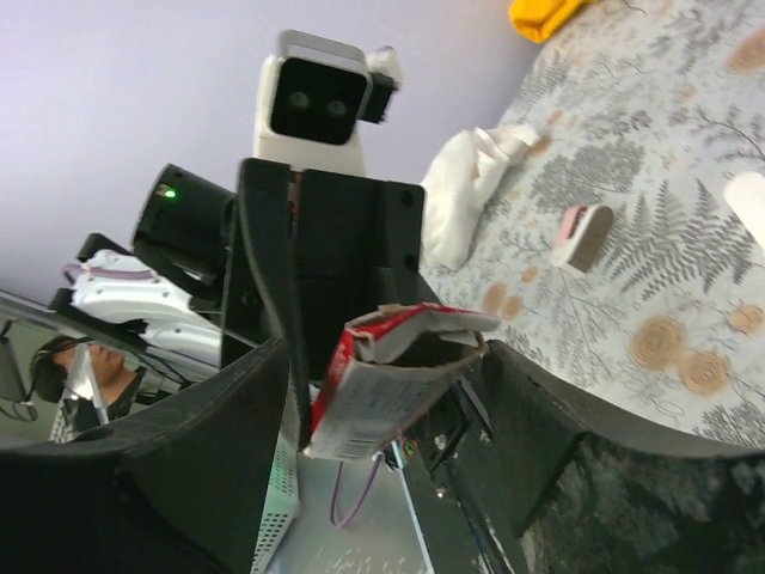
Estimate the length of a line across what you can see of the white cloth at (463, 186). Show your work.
Physical size ~ 9.4 cm
Opposite edges: (429, 165), (488, 201)
Size in pixels = sqrt((488 - 429)**2 + (201 - 165)**2) = 69 px
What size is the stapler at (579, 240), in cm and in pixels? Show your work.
Physical size ~ 5.9 cm
Opposite edges: (567, 269), (594, 205)
Size in pixels = sqrt((594 - 567)**2 + (269 - 205)**2) = 69 px
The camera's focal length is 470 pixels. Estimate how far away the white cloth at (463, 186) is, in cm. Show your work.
Distance = focal length * physical size / size in pixels = 470 * 9.4 / 69 = 64.0 cm
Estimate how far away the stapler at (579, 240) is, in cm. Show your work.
Distance = focal length * physical size / size in pixels = 470 * 5.9 / 69 = 40.2 cm
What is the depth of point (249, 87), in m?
0.68
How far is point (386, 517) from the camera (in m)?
0.53
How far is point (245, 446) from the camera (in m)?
0.11
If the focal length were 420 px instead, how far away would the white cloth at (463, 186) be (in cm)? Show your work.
Distance = focal length * physical size / size in pixels = 420 * 9.4 / 69 = 57.2 cm
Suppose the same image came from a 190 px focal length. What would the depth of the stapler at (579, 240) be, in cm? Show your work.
Distance = focal length * physical size / size in pixels = 190 * 5.9 / 69 = 16.2 cm
